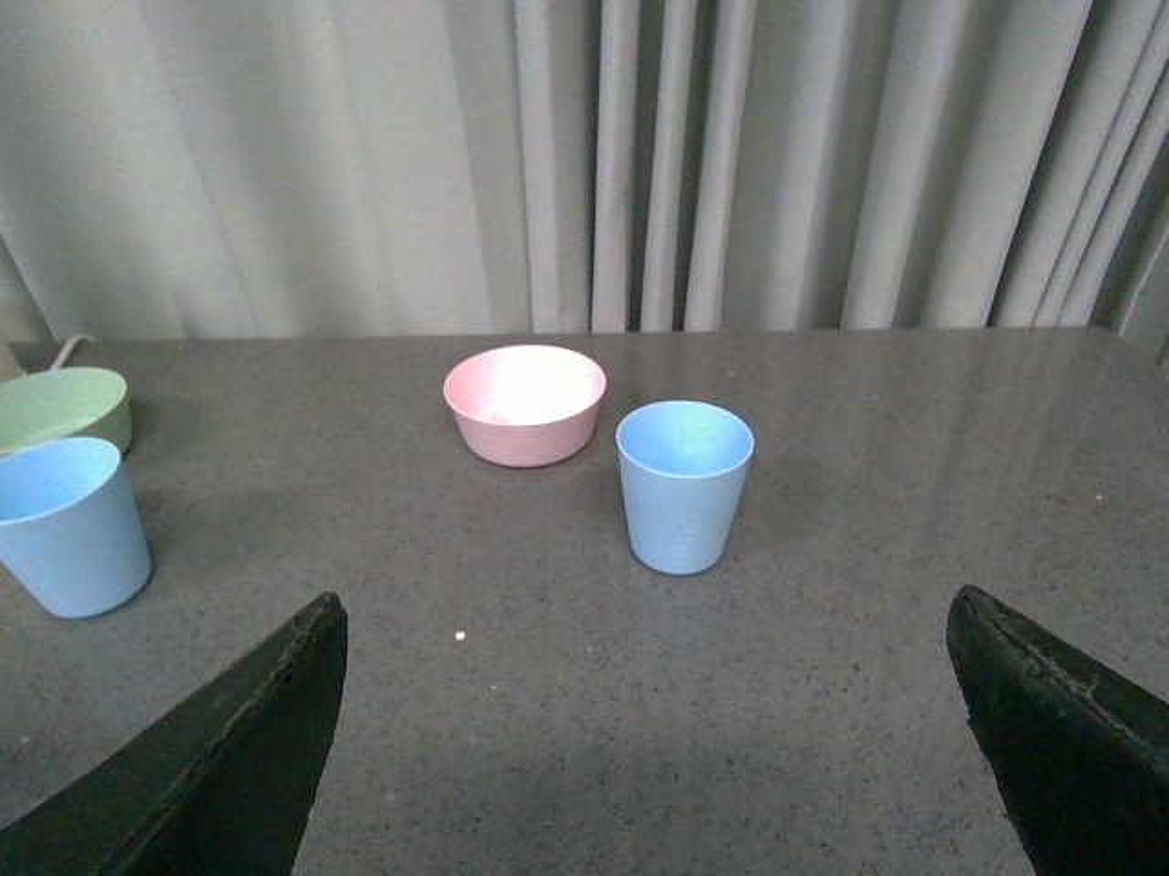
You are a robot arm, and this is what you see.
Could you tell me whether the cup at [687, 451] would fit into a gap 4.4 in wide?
Yes.
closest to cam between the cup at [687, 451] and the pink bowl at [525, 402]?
The cup.
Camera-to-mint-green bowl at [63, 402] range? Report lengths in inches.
Approximately 22.5 in.
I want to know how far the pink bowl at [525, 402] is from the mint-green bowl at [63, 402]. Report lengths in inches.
Approximately 14.4 in.
